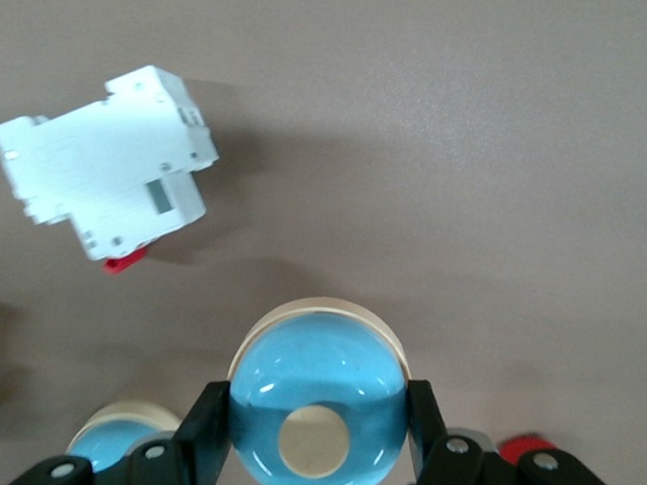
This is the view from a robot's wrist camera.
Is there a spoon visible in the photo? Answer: No, there is no spoon visible in the photo.
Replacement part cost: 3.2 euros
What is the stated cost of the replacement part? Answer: 3.2 euros
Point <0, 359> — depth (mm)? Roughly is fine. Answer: The distance from the camera to point <0, 359> is 255 mm.
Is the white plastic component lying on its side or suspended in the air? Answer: The white plastic component is lying on its side.
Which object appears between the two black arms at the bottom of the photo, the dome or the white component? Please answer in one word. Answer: Dome
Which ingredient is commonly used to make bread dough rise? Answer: Yeast
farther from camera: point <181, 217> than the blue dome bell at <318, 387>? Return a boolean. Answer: true
